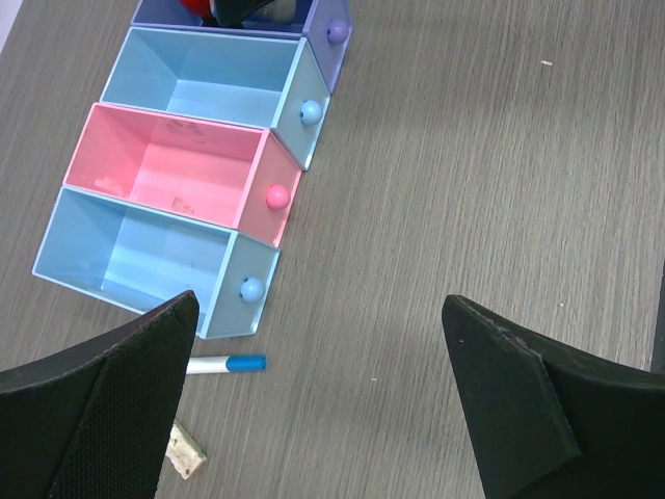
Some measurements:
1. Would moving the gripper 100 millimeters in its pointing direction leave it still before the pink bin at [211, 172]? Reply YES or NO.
YES.
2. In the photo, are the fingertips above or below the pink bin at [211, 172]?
In the photo, the fingertips are below the pink bin at [211, 172].
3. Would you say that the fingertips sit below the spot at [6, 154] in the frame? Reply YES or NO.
YES.
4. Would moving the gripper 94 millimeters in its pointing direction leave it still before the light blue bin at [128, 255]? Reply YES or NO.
YES.
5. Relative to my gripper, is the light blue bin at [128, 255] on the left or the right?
Left, as far as I can tell.
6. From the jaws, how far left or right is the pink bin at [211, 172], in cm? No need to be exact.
About 11 centimeters left, I think.
